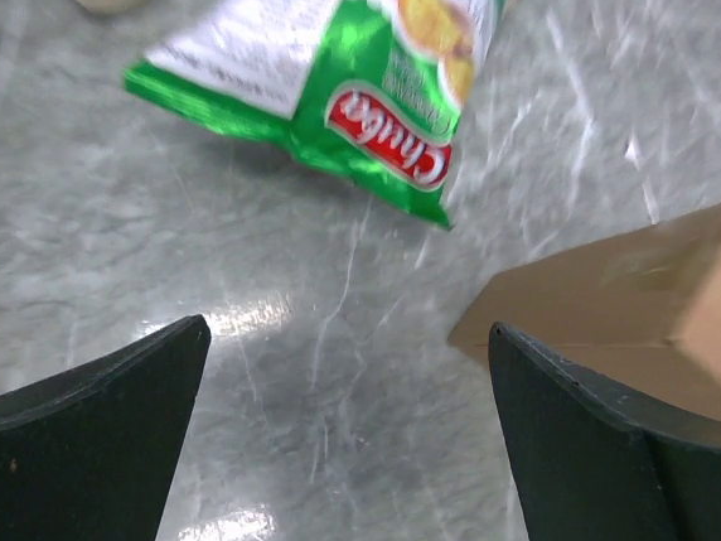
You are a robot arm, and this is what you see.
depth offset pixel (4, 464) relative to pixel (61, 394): -2cm
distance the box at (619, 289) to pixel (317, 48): 17cm
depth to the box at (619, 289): 19cm
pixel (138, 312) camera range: 29cm
